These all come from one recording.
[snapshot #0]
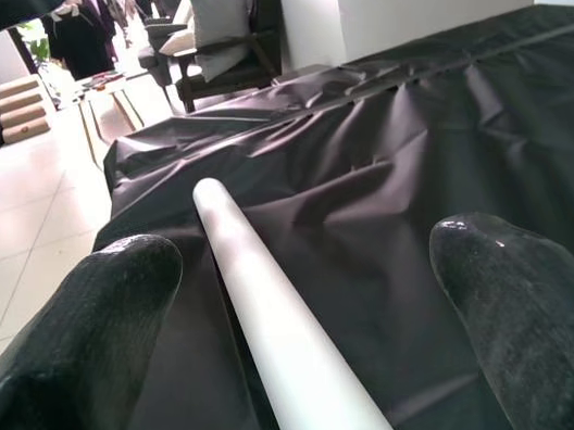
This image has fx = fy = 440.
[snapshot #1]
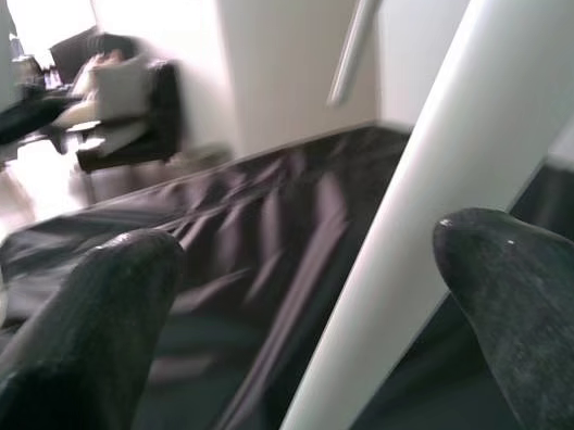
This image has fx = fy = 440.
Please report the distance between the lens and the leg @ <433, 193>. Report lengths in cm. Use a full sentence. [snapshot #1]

Along the camera's viewing axis, the leg @ <433, 193> is 10.7 cm out.

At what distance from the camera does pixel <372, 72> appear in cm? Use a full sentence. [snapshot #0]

Measured from the camera, pixel <372, 72> is 56.1 cm away.

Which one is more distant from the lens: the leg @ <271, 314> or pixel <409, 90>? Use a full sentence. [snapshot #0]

Checking the leg @ <271, 314> against pixel <409, 90>, the farther from the camera turns out to be pixel <409, 90>.

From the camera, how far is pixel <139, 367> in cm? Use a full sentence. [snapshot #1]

Pixel <139, 367> sits 7.5 cm from the camera.

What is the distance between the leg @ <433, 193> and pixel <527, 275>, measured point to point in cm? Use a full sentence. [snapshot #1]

The distance separating the leg @ <433, 193> and pixel <527, 275> is roughly 3.9 cm.

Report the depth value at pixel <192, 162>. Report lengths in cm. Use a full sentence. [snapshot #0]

Pixel <192, 162> is at a depth of 41.2 cm.

